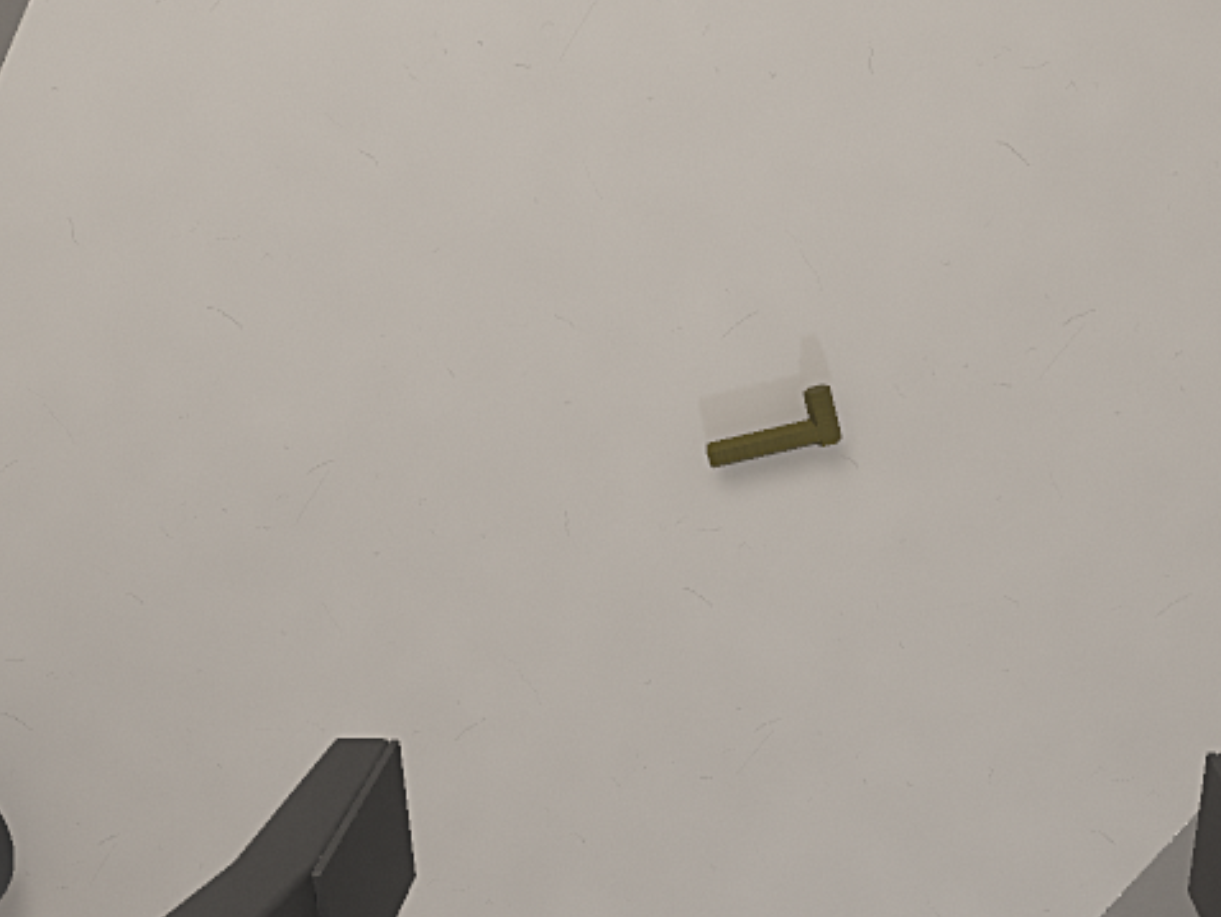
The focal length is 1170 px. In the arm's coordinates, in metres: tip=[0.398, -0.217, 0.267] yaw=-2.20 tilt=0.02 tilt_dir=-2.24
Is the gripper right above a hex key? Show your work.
Hex key: at (785, 435)
Spot straight below the gripper: (781, 306)
Error right in the picture ~ 0.001 m
Error up in the picture ~ -0.044 m
Picture right, in the arm's axes = (cos(yaw), sin(yaw)) = (cos(-2.20), sin(-2.20)) = (-0.589, -0.808)
Picture up, in the arm's axes = (-sin(yaw), cos(yaw)) = (0.808, -0.589)
Move = error right * picture right + error up * picture up = 0.001 * (-0.589, -0.808) + (-0.044) * (0.808, -0.589) = (-0.036, 0.025) m
New position = tip + move = (0.398, -0.217) + (-0.036, 0.025) = (0.362, -0.192) m
Distance to move = sqrt((-0.036)**2 + 0.025**2) = 0.044 m
Lined up (within 0.02 m)? 0.044 >= 0.02, so no
